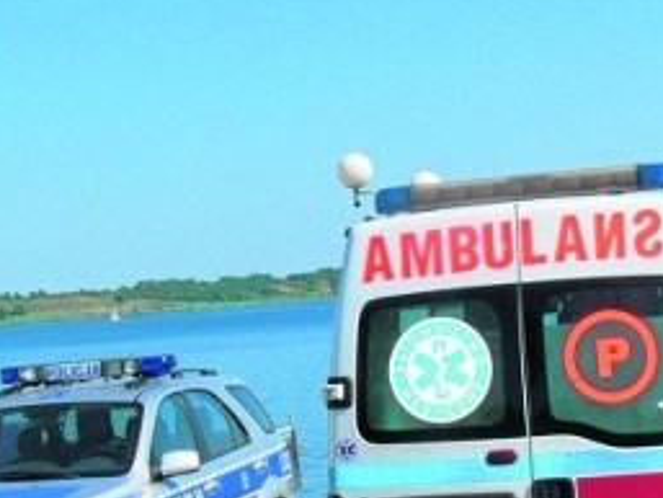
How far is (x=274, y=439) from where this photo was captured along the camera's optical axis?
13.4 metres

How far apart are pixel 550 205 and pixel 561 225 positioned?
124 mm

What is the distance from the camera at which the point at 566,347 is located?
8.38 m

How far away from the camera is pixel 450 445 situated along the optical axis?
331 inches

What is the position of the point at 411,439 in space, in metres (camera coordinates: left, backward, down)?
(-0.36, -8.45, 0.87)

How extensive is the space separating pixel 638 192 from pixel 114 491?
3974mm

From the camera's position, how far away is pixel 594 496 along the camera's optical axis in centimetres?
820

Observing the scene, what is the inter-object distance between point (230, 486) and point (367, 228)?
412cm

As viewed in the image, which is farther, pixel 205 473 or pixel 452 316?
pixel 205 473

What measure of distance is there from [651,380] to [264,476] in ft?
17.1

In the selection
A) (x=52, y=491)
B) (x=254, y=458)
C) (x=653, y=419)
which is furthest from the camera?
(x=254, y=458)

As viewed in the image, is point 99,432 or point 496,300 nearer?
point 496,300

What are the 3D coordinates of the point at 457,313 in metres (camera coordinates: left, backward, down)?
(-0.58, -8.51, 0.29)

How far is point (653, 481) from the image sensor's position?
8.16 metres

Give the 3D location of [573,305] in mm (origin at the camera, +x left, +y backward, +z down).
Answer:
(-1090, -8366, 254)

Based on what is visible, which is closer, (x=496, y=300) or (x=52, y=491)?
(x=496, y=300)

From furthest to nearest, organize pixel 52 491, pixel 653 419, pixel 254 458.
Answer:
pixel 254 458 → pixel 52 491 → pixel 653 419

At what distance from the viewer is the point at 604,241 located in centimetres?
835

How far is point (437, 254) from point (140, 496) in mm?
3324

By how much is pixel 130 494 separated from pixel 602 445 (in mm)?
3687

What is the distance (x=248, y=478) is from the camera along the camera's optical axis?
1272 centimetres

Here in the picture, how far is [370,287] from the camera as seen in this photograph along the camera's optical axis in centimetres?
859

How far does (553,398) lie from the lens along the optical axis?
8360 mm
